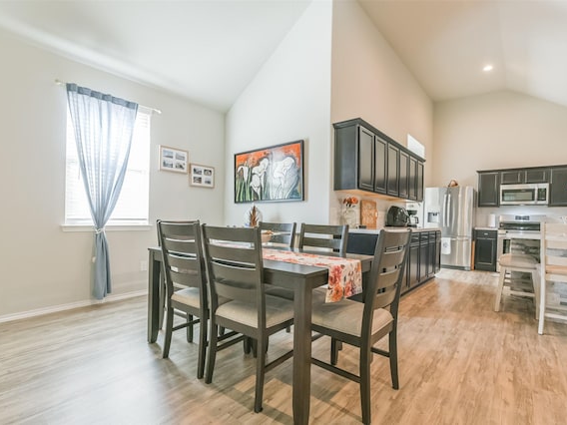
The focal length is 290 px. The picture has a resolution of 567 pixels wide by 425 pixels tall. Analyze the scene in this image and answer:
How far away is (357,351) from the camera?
7.59 feet

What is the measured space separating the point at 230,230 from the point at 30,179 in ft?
8.98

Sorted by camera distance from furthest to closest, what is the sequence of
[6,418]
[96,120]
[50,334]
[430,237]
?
[430,237] > [96,120] > [50,334] > [6,418]

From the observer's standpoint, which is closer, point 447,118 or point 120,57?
point 120,57

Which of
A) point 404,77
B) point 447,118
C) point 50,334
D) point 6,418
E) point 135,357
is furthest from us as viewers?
point 447,118

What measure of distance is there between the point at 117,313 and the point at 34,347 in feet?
2.69

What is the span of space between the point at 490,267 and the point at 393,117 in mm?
3666

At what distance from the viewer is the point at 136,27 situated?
3219 millimetres

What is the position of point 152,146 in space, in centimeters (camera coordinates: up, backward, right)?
(90, -401, -179)

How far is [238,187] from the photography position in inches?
182

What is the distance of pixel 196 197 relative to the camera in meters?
4.53

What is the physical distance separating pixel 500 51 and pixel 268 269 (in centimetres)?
577

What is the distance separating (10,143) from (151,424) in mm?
3030

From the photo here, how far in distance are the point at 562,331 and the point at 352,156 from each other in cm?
263

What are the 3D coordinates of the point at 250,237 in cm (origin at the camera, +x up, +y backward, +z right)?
(-13, -154, -17)

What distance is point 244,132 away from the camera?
460 cm

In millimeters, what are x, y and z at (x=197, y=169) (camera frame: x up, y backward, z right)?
(669, -4538, -1332)

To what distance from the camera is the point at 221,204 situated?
4.88 m

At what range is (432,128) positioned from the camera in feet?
23.3

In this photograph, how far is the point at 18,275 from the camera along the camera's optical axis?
9.66 feet

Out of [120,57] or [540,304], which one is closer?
[540,304]

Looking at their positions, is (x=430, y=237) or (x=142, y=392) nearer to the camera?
(x=142, y=392)

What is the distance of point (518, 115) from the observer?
6197 millimetres
